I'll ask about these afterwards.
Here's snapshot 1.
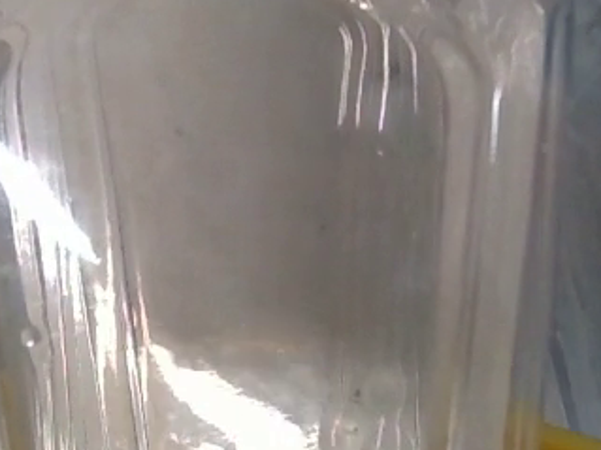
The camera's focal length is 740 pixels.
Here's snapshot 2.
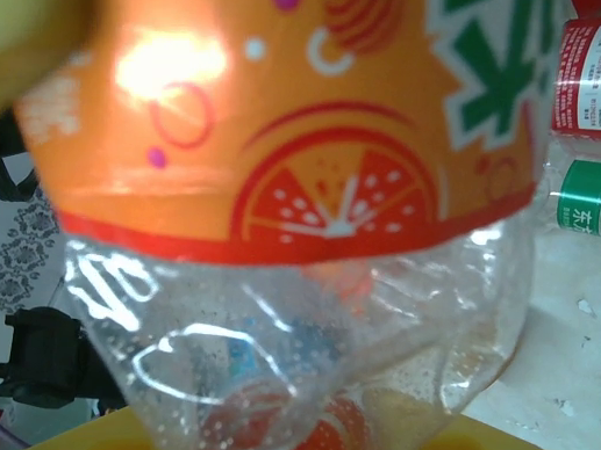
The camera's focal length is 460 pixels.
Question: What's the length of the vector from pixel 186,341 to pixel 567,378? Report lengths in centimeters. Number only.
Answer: 25.0

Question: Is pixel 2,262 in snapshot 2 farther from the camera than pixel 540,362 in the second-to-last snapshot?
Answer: Yes.

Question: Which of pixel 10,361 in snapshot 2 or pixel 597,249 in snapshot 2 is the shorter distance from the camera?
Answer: pixel 597,249 in snapshot 2

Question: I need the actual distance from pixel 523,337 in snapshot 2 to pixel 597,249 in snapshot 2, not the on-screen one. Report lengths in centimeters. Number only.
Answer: 6.1

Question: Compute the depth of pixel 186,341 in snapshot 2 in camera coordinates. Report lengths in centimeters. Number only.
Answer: 5.6

